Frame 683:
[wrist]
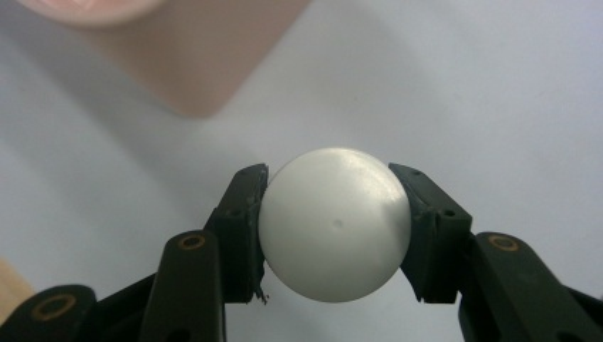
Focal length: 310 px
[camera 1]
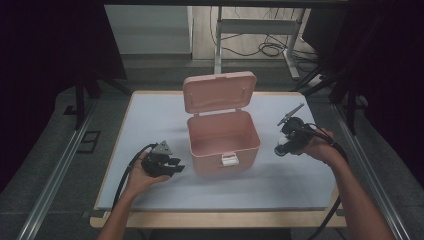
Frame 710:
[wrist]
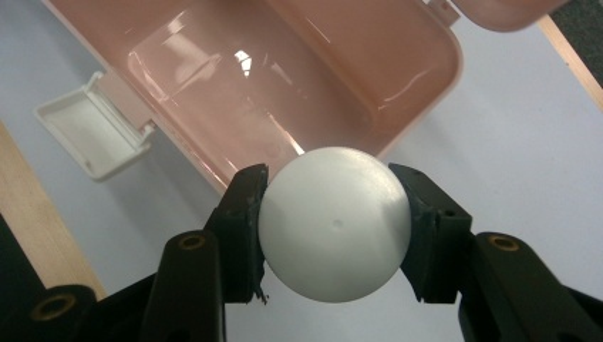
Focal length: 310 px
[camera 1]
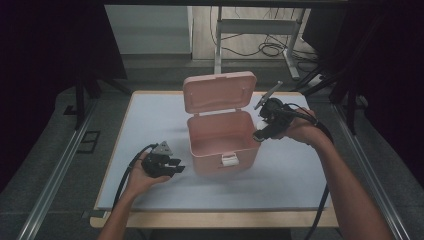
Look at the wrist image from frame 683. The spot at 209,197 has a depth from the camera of 8 in.
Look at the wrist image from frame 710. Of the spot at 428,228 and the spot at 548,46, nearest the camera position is the spot at 428,228.
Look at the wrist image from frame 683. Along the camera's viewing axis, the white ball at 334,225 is 3 in out.
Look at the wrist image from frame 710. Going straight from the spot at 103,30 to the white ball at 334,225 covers 10 in.
